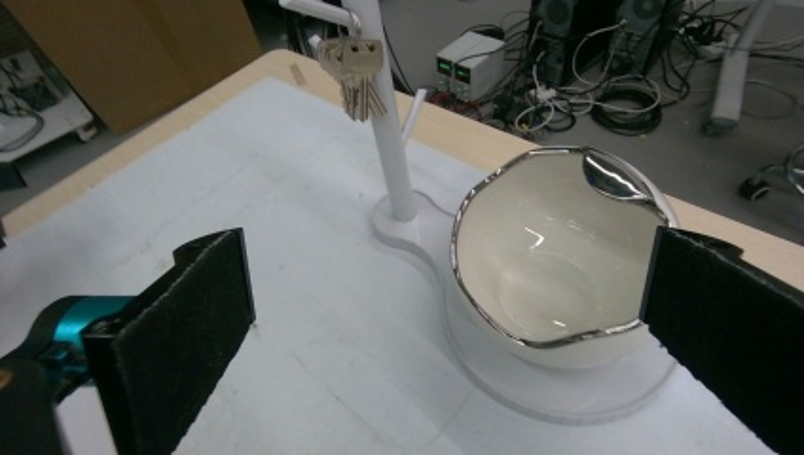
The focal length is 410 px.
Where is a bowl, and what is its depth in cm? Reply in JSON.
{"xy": [560, 217], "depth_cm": 29.5}
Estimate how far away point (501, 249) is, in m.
0.308
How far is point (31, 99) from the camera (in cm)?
181.7
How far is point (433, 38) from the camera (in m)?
2.011
